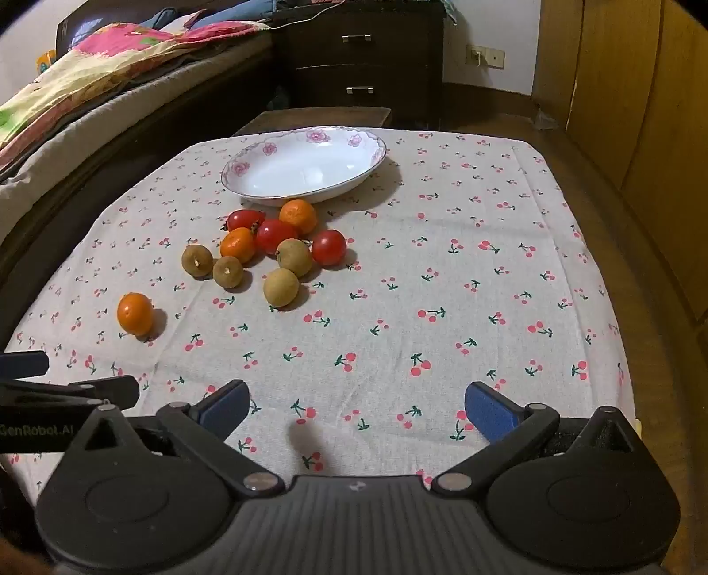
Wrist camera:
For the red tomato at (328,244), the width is 1.1 inches.
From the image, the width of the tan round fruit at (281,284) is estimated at 1.1 inches.
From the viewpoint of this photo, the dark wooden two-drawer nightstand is 33.1 inches away.
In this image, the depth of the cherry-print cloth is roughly 9.8 inches.
